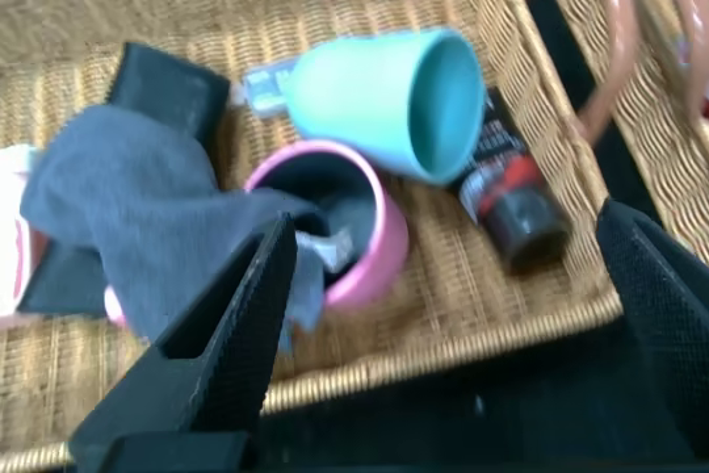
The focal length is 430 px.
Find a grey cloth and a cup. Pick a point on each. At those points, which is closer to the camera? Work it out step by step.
Grey cloth: at (124, 197), depth ≈ 18.2 cm
Cup: at (384, 92), depth ≈ 20.6 cm
Depths: 18.2 < 20.6
Closer: grey cloth
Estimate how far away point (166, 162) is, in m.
0.206
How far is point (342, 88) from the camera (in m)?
0.221
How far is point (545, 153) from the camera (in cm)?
25.4
